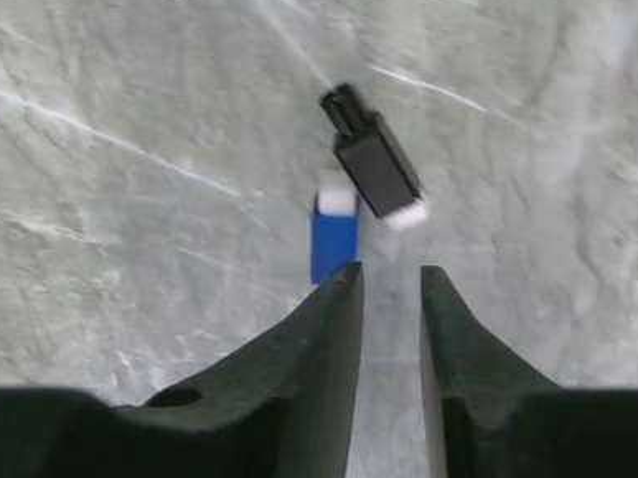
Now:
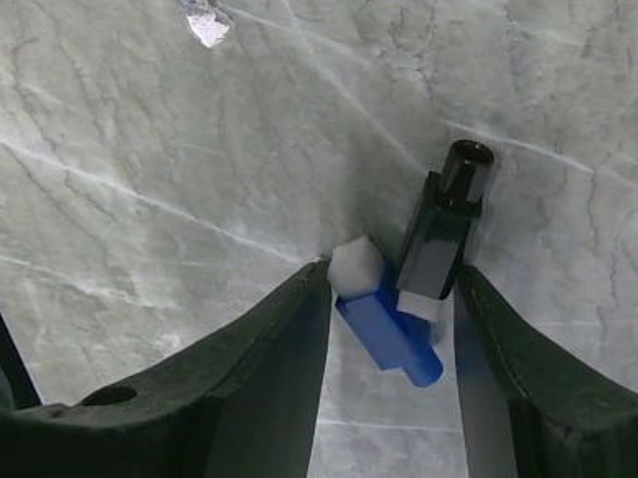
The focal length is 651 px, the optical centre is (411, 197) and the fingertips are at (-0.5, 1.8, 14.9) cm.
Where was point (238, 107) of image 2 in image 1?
[194, 50]
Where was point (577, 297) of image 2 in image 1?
[475, 224]
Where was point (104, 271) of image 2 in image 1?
[52, 207]
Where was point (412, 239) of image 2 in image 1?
[352, 173]
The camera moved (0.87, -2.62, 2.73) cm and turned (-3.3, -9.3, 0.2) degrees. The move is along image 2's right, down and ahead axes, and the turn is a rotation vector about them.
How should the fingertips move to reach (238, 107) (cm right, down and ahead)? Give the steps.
Match in image 1: (194, 50)
Lens distortion: small
With the camera's turn undone = (194, 50) rotated by (3.3, 9.3, -0.2) degrees = (304, 17)
Parallax in y = 17 - 107 = -90 px
Pixels from centre = 17 - 197 = -180 px
Depth = (focal length * move down - pixels from centre * move ahead) / parallax = (651 * (-2.62) - (-180) * 2.73) / (-90) = (-1705.62 - (-491.4)) / (-90) = -1214.22 / (-90) = 13.5 cm
Right of the camera = (x - centre x) * depth / focal length = (238 - 411) * 13.5 / 651 = -3.6 cm
Down from the camera = (y - centre y) * depth / focal length = (107 - 197) * 13.5 / 651 = -1.9 cm
Offset = (right, down, depth) - fingertips = (-3.6, -1.9, 13.5) - (-0.5, 1.8, 14.9) = (-3.1, -3.7, -1.4) cm
Between the fingers? no
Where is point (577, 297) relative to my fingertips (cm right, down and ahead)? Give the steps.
Match in image 1: (475, 224)
Lens distortion: small
With the camera's turn undone = (475, 224) rotated by (3.3, 9.3, -0.2) degrees = (584, 186)
Parallax in y = 186 - 297 = -111 px
Pixels from centre = 186 - 197 = -11 px
Depth = (focal length * move down - pixels from centre * move ahead) / parallax = (651 * (-2.62) - (-11) * 2.73) / (-111) = (-1705.62 - (-30.03)) / (-111) = -1675.59 / (-111) = 15.1 cm
Right of the camera = (x - centre x) * depth / focal length = (577 - 411) * 15.1 / 651 = 3.9 cm
Down from the camera = (y - centre y) * depth / focal length = (297 - 197) * 15.1 / 651 = 2.3 cm
Offset = (right, down, depth) - fingertips = (3.9, 2.3, 15.1) - (-0.5, 1.8, 14.9) = (4.4, 0.5, 0.2) cm
Between the fingers? maybe
